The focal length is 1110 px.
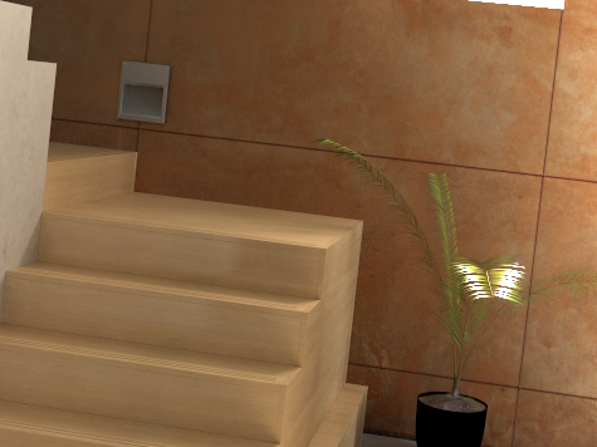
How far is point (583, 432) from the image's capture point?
479 cm

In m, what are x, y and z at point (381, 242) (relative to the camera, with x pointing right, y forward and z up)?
(0.36, 4.87, -0.08)

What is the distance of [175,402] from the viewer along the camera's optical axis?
3.53m

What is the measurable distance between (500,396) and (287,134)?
57.5 inches

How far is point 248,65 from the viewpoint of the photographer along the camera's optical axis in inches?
193

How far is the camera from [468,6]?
185 inches

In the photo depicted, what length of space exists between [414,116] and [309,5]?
2.19 ft

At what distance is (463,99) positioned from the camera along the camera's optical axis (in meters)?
4.75

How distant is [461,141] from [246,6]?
112cm

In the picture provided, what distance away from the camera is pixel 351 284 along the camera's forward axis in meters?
4.73

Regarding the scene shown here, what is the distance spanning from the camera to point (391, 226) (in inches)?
191

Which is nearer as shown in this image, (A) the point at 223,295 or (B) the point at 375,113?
(A) the point at 223,295

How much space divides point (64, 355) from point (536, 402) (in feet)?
7.13

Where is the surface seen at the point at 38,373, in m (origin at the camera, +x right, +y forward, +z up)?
(-0.82, 3.61, -0.47)

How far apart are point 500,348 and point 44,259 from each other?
6.47ft

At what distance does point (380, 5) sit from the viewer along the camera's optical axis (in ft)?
15.6

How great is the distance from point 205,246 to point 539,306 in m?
1.60

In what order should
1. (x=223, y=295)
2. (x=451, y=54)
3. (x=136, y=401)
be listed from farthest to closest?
(x=451, y=54) → (x=223, y=295) → (x=136, y=401)

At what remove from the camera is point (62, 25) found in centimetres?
505

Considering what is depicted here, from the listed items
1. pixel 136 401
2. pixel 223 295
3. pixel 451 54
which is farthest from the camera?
pixel 451 54

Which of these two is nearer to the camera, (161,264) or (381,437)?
(161,264)

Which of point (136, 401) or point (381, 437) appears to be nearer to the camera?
point (136, 401)

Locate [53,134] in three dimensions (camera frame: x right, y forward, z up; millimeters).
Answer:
(-1115, 5106, 406)
